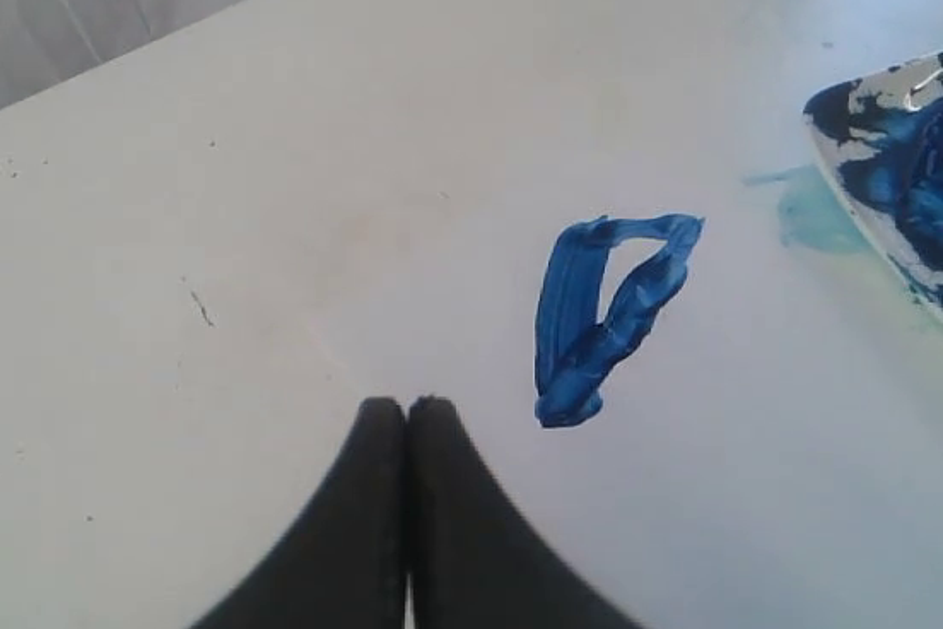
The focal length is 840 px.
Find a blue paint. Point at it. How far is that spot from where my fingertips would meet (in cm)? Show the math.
Where the fingertips would meet: pixel (404, 459), depth ≈ 12.0 cm
Blue paint: pixel (579, 349), depth ≈ 39.0 cm
Ahead = object depth - fingertip depth = 39.0 - 12.0 = 27.0 cm
Right of the fingertips ≈ 8.5 cm
Down from the fingertips ≈ 2.1 cm
Distance = √(ahead² + right² + down²) = √(27.0² + 8.5² + 2.1²) = 28.4 cm
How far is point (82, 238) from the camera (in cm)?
51.0
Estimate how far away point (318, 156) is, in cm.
52.5
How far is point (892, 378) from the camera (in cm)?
35.7
